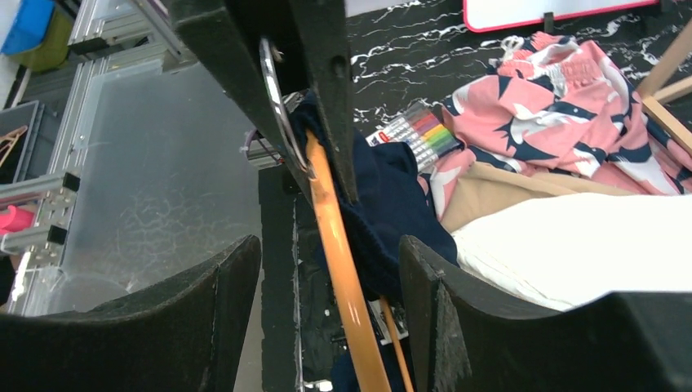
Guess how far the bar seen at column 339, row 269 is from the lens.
14.8 centimeters
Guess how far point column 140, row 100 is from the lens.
73.8 centimeters
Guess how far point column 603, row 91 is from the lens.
44.4 centimeters
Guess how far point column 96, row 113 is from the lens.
75.3 centimeters
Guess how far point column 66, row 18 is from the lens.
210.1 centimeters
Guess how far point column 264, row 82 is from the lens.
15.6 centimeters
